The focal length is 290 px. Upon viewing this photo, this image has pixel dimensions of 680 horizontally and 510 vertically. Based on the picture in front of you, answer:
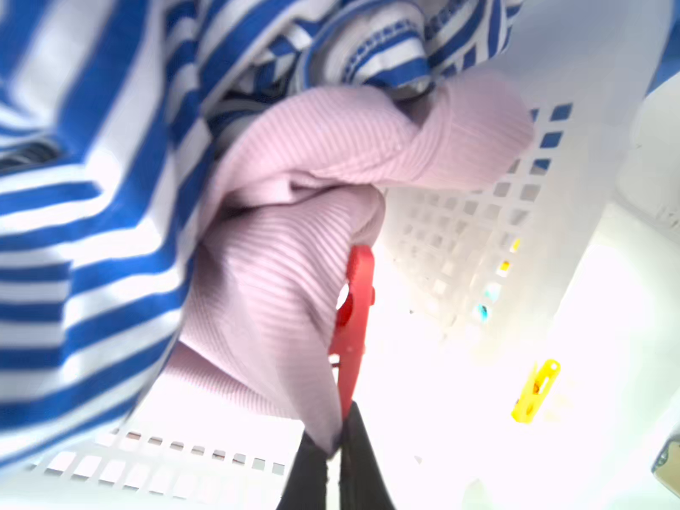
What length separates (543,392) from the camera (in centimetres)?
24.4

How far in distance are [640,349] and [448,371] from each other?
0.250 metres

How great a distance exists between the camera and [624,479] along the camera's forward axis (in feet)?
0.966

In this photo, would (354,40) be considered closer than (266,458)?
Yes

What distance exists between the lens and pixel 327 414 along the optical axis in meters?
0.076

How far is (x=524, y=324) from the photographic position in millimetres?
116

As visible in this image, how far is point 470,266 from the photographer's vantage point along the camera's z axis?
5.29 inches

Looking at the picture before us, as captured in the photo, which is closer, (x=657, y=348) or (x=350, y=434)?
(x=350, y=434)

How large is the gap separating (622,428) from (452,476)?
0.270 meters

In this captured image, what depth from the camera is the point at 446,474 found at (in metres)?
0.130

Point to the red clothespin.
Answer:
(353, 326)

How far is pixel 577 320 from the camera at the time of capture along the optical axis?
0.792ft

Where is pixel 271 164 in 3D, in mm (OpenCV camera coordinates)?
(-15, -18, 60)

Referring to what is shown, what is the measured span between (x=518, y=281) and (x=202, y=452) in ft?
0.826

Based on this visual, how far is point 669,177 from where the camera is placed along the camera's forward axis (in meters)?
0.231

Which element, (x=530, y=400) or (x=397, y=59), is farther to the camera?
(x=530, y=400)

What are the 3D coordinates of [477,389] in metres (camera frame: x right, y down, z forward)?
(0.058, 0.054, 0.125)

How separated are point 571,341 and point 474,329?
0.182 m
